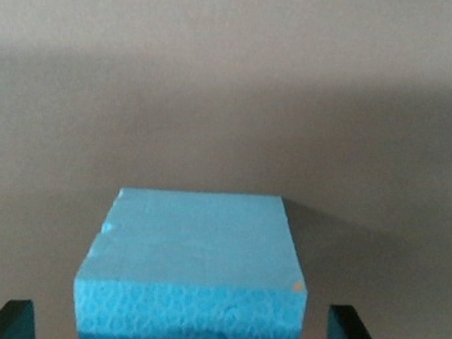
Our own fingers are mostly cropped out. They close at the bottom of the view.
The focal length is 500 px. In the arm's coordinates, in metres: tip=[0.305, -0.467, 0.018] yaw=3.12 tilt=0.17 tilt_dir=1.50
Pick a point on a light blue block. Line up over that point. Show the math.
Light blue block: pixel (190, 289)
Going straight down, the gripper lands at: (182, 329)
Error right in the picture ≈ 0.006 m
Error up in the picture ≈ 0.035 m
Picture right, in the arm's axes = (cos(yaw), sin(yaw)) = (cos(3.12), sin(3.12)) = (-1.000, 0.022)
Picture up, in the arm's axes = (-sin(yaw), cos(yaw)) = (-0.022, -1.000)
Move = error right × picture right + error up × picture up = 0.006 × (-1.000, 0.022) + 0.035 × (-0.022, -1.000) = (-0.007, -0.035) m
Target = tip + move = (0.305, -0.467) + (-0.007, -0.035) = (0.298, -0.502) m
Length of the move = √((-0.007)² + (-0.035)²) = 0.036 m
Lined up before moving (within 0.02 m)? 0.036 ≥ 0.02, so no
